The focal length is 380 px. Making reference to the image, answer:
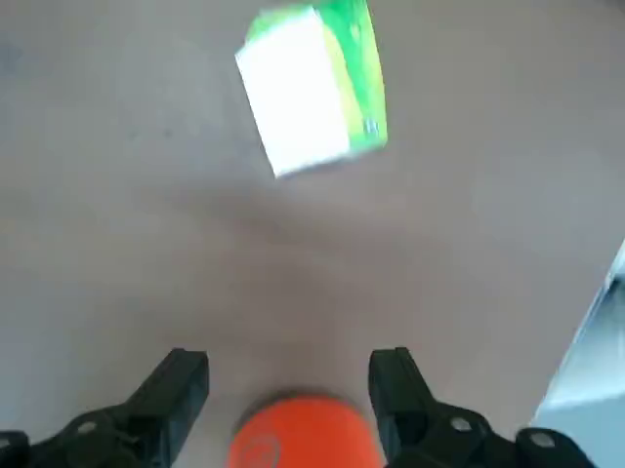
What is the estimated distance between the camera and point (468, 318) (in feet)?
1.516

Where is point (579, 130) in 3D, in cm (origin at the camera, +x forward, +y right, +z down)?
(42.5, 30.0, -12.3)

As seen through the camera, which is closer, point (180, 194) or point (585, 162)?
point (180, 194)

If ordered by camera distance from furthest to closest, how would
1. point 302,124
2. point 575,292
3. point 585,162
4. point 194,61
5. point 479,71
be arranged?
1. point 575,292
2. point 585,162
3. point 479,71
4. point 194,61
5. point 302,124

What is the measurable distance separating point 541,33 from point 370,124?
22.9 cm

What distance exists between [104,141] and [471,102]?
380mm

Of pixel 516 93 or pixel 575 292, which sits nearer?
pixel 516 93

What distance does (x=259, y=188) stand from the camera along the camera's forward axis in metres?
0.397

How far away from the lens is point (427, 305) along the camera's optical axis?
0.451 m

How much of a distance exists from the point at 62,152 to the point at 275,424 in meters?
0.353

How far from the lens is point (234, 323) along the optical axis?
42.6 cm

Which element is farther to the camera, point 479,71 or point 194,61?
point 479,71

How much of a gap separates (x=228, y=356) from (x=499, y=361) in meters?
0.341

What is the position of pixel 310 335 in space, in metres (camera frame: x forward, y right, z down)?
(0.441, -0.006, 0.114)

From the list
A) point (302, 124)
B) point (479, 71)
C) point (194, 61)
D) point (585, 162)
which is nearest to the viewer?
point (302, 124)

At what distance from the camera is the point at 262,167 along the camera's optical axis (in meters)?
0.392

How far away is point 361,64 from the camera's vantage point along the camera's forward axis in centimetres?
33.5

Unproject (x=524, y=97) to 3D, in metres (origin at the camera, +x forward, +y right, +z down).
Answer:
(0.410, 0.229, -0.155)

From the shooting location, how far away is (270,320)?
0.431 m

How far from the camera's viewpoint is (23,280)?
388 millimetres

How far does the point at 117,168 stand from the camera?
37.5cm

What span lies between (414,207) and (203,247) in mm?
235

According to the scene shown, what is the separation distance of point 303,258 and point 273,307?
0.066 m
